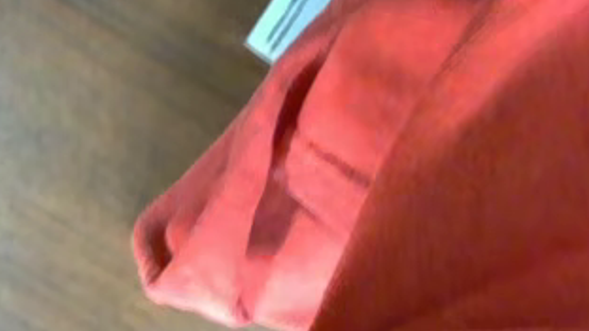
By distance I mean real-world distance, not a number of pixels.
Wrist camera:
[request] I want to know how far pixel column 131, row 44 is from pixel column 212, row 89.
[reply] ~3.0 centimeters.
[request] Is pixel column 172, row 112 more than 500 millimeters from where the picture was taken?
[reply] Nope.
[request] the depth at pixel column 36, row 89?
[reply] ~19.7 centimeters.
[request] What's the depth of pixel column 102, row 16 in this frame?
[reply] ~19.1 centimeters.
